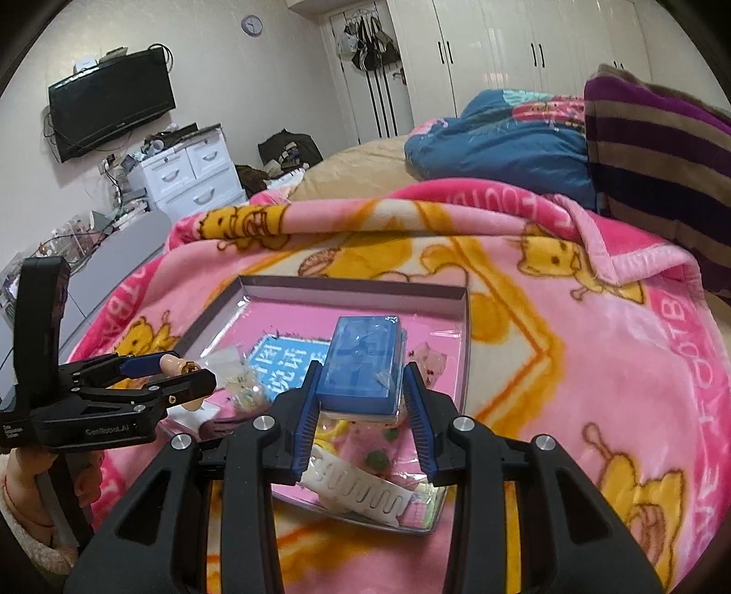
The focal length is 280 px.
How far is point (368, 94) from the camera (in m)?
2.528
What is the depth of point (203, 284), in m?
0.443
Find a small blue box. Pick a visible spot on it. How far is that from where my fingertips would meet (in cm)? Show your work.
Where the fingertips would meet: at (366, 378), depth ≈ 12.9 cm
Small blue box: at (361, 372), depth ≈ 10.6 cm
Ahead = object depth - fingertip depth = 10.6 - 12.9 = -2.3 cm
Right of the fingertips ≈ -0.2 cm
Down from the fingertips ≈ -0.9 cm
Total distance = sqrt(ahead^2 + right^2 + down^2) = sqrt((-2.3)^2 + (-0.2)^2 + (-0.9)^2) = 2.5 cm
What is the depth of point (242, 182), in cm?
145.5
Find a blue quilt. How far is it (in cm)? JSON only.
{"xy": [524, 139], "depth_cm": 37.6}
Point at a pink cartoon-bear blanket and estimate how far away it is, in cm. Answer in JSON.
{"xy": [597, 347], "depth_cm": 20.6}
